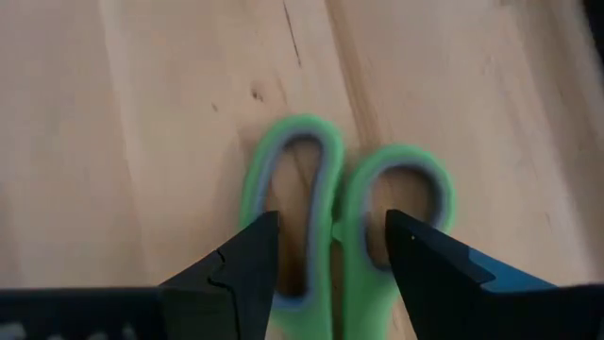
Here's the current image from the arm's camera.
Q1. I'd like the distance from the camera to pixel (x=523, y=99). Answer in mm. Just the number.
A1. 118

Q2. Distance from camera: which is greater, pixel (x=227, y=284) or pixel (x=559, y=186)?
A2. pixel (x=559, y=186)

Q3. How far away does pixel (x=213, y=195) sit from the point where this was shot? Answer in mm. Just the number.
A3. 116

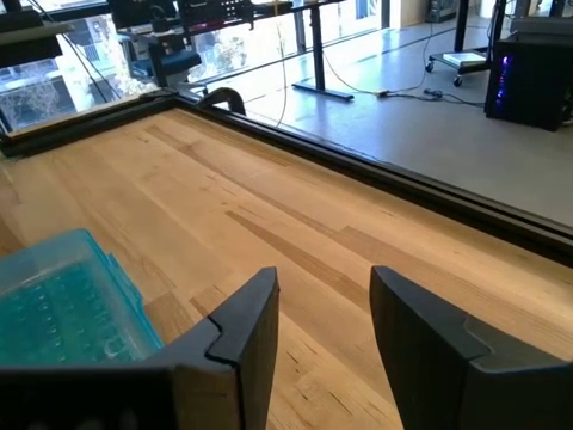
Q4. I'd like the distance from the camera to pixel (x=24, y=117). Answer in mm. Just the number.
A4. 3121

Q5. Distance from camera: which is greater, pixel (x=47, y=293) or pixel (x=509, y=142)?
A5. pixel (x=509, y=142)

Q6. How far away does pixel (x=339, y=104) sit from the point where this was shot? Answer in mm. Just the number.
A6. 3184

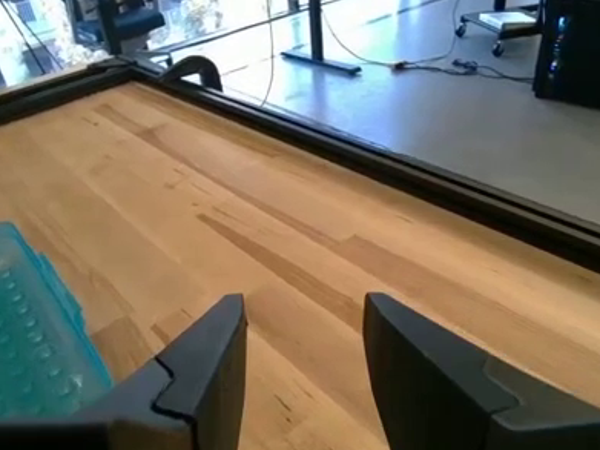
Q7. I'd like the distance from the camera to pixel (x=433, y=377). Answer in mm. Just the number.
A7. 73

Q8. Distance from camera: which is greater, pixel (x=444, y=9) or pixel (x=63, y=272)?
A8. pixel (x=444, y=9)

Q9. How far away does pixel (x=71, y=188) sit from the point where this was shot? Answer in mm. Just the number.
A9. 484

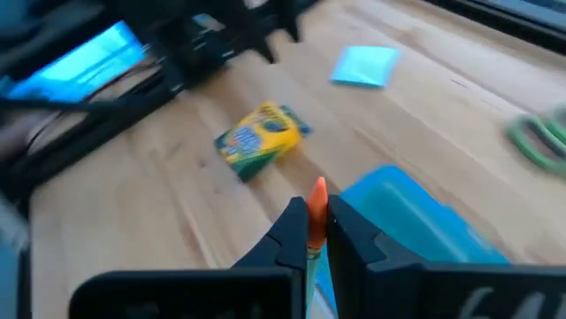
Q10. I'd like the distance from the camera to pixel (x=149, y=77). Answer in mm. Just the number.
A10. 555

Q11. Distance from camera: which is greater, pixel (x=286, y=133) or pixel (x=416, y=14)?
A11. pixel (x=416, y=14)

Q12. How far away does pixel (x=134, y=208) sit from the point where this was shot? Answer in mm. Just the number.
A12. 417

